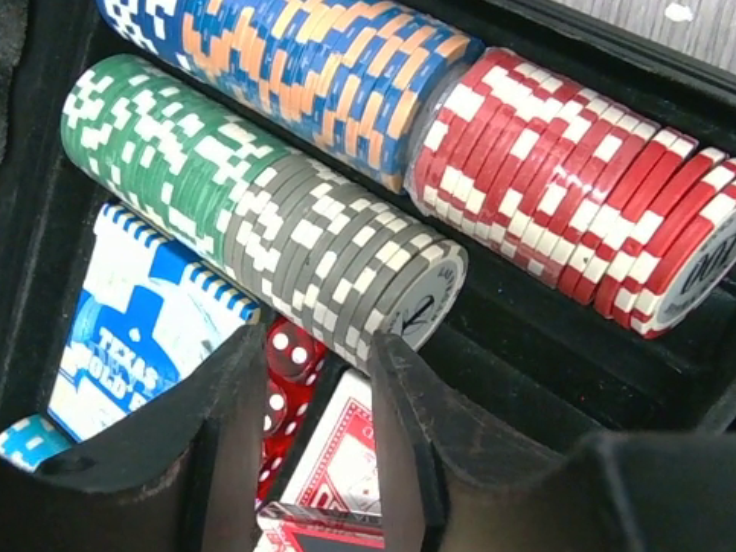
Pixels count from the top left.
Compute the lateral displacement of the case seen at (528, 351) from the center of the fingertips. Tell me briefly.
My estimate is 2.2 inches right.

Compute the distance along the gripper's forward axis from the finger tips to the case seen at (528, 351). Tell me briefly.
I'd say 0.4 inches.

